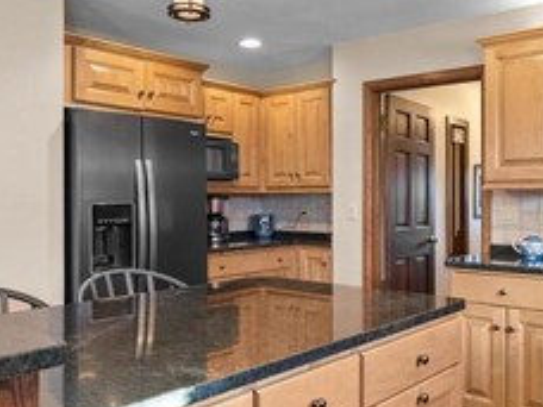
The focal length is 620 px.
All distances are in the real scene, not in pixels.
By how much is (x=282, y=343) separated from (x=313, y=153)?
3.74m

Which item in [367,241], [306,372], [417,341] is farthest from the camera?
[367,241]

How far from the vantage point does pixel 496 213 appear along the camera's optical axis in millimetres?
3756

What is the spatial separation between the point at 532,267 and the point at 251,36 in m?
2.47

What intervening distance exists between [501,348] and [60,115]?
8.50ft

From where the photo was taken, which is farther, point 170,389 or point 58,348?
point 170,389

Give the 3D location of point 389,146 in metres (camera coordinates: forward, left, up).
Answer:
(4.52, -0.88, 0.42)

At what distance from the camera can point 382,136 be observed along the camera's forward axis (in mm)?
4438

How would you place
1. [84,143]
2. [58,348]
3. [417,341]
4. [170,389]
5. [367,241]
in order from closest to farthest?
[58,348]
[170,389]
[417,341]
[84,143]
[367,241]

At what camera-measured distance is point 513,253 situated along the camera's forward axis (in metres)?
3.67

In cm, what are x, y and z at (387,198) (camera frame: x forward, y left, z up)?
(447, -85, 4)

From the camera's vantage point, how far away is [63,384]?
117cm

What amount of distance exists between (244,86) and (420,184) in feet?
5.60

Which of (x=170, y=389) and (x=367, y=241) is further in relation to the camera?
(x=367, y=241)

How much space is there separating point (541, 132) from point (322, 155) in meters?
2.05

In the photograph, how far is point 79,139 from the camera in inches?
131

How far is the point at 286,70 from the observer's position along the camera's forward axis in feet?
18.2

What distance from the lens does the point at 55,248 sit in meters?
3.31

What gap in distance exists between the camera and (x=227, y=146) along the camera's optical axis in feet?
16.0

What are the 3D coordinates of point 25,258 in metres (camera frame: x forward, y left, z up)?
(3.18, 1.22, -0.27)

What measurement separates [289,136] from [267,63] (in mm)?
659

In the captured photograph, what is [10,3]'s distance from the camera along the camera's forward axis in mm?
3126

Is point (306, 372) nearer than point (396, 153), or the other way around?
point (306, 372)
